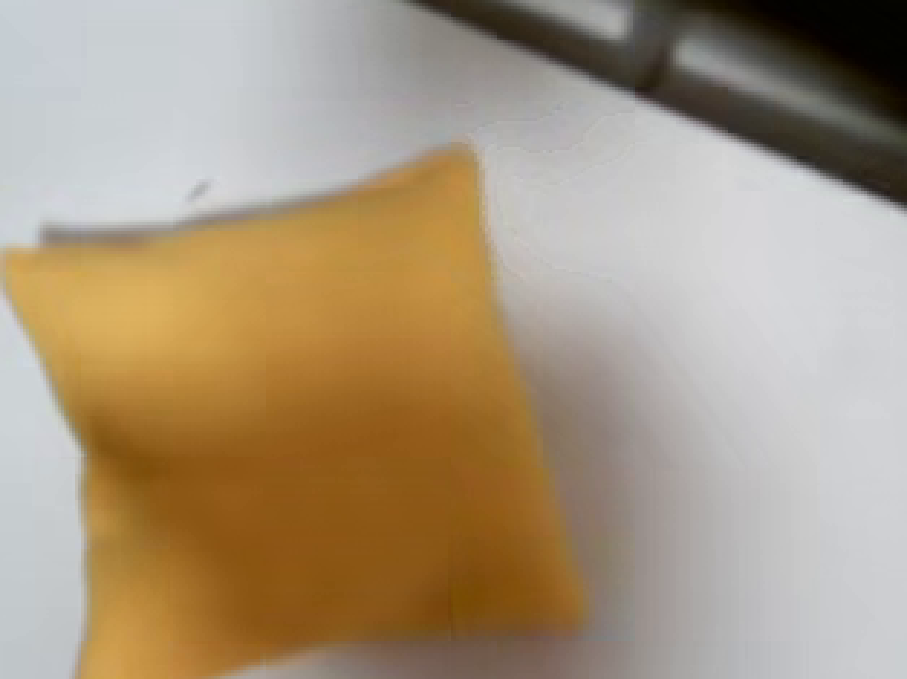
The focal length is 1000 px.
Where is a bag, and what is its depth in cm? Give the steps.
Pixel: (293, 431)
Edges: (84, 480), (522, 384)
Span in pixels = √((522 − 84)² + (480 − 384)²) = 448 px
Physical span ≈ 8.1 cm
Distance = focal length × physical span ÷ span in pixels = 1000 × 8.1 ÷ 448 = 18.1 cm
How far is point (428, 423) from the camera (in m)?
0.182
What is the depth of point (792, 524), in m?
0.187
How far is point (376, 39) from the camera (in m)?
0.203
